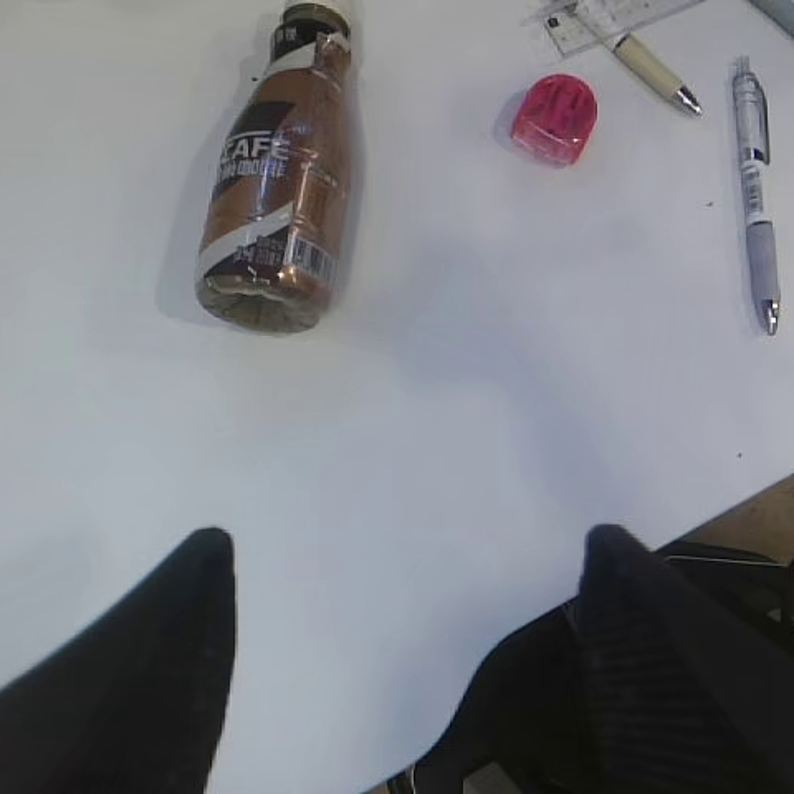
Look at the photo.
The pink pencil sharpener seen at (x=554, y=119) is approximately 3.5 cm in width.
